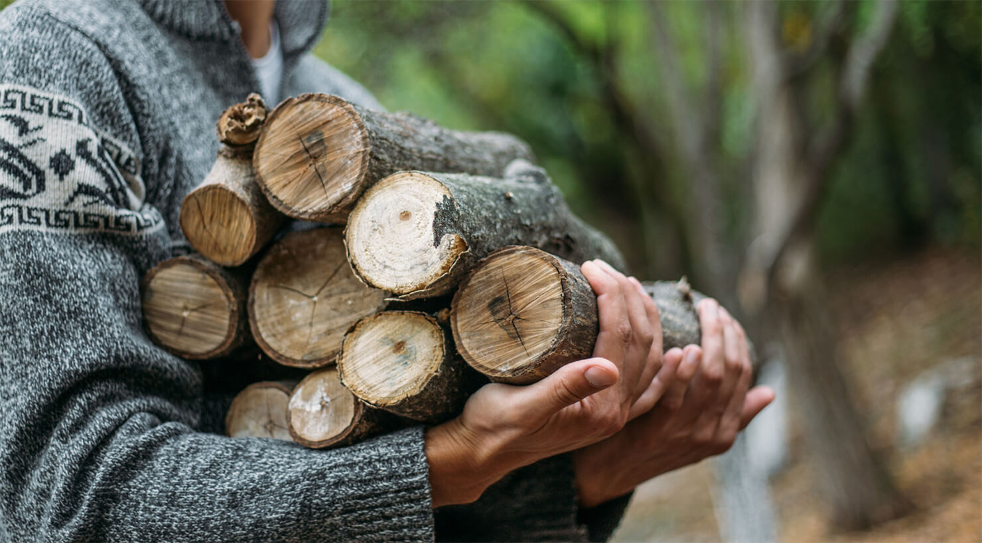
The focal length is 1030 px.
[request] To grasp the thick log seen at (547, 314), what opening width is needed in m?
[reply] approx. 0.084 m
